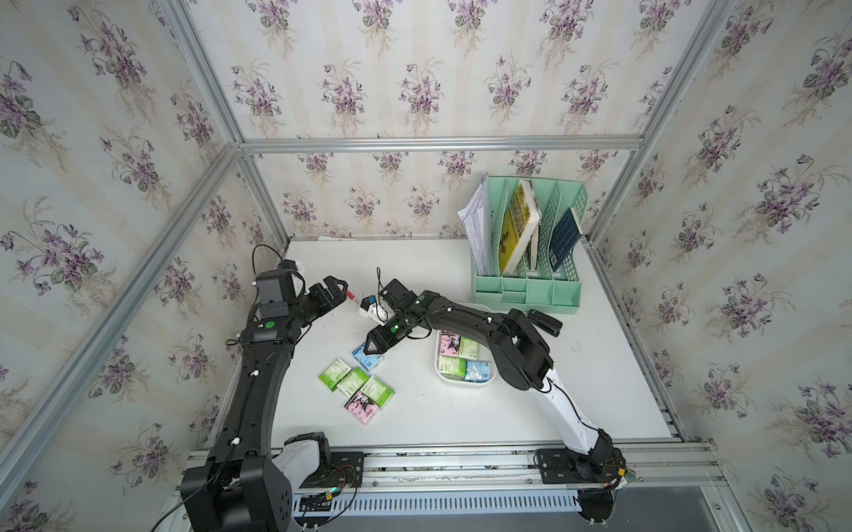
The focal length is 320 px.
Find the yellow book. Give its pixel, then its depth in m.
(514, 245), 0.996 m
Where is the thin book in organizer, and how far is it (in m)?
(534, 248), 1.053 m
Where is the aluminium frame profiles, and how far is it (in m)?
(651, 367), 0.963 m
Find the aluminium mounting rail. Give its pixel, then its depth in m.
(656, 465), 0.770 m
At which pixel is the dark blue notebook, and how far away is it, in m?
(561, 244), 1.087 m
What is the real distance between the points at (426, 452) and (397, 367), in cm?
22.8
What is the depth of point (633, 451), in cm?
78.9
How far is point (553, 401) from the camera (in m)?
0.611
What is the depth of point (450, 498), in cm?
71.9
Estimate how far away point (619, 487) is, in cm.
70.6
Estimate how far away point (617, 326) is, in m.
1.000
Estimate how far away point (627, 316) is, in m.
1.073
